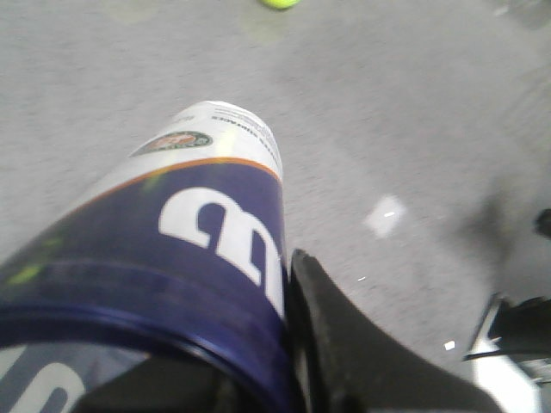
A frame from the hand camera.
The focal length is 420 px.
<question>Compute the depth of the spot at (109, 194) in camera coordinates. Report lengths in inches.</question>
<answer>4.0 in.</answer>
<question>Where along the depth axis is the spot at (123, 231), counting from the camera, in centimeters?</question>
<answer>8.8 cm.</answer>
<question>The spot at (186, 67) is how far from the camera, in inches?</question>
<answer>17.7 in.</answer>
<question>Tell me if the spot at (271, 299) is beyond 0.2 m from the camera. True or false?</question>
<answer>False.</answer>
